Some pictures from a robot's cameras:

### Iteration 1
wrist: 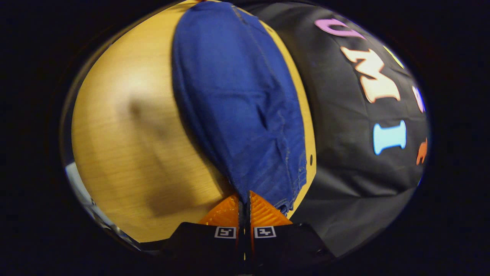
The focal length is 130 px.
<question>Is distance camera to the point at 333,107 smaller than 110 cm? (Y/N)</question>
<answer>Y</answer>
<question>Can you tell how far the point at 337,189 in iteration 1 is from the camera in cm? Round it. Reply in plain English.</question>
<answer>The z-distance from the camera to the point at 337,189 in iteration 1 is 57 cm.</answer>
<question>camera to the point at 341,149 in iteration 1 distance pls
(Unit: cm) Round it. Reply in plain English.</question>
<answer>The z-distance from the camera to the point at 341,149 in iteration 1 is 51 cm.</answer>

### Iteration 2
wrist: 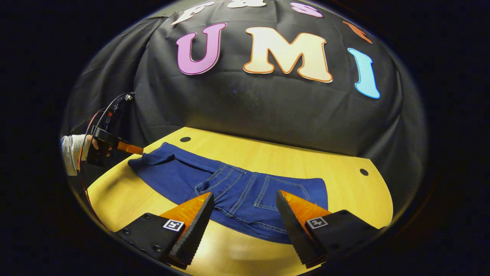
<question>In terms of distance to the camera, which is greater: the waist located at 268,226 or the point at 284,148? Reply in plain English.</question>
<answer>In terms of distance to the camera, between the waist located at 268,226 and the point at 284,148 the larger belongs to the point at 284,148.</answer>
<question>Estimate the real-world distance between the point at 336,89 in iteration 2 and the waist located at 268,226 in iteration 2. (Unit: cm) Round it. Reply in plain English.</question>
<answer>As the crow flies, the point at 336,89 in iteration 2 to the waist located at 268,226 in iteration 2 is 55 cm.</answer>
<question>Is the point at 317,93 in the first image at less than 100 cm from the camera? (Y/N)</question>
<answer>Y</answer>
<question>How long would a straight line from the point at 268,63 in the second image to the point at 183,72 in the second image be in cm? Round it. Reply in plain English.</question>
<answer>A straight line from the point at 268,63 in the second image to the point at 183,72 in the second image would be 39 cm long.</answer>
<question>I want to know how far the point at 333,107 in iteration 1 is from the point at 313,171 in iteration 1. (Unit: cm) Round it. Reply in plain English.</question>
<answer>Measured in 3D, the distance from the point at 333,107 in iteration 1 to the point at 313,171 in iteration 1 is 40 cm.</answer>
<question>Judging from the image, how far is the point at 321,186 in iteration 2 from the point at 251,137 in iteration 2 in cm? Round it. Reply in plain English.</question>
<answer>As the crow flies, the point at 321,186 in iteration 2 to the point at 251,137 in iteration 2 is 39 cm.</answer>
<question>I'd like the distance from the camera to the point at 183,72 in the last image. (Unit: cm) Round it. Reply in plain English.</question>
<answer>The z-distance from the camera to the point at 183,72 in the last image is 44 cm.</answer>
